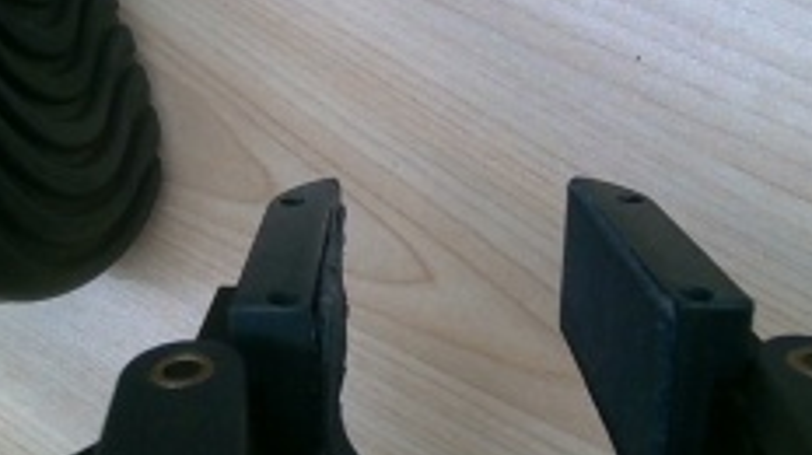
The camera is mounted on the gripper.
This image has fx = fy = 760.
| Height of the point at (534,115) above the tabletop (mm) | 0 |
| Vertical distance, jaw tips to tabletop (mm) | 54 |
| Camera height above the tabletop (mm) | 167 |
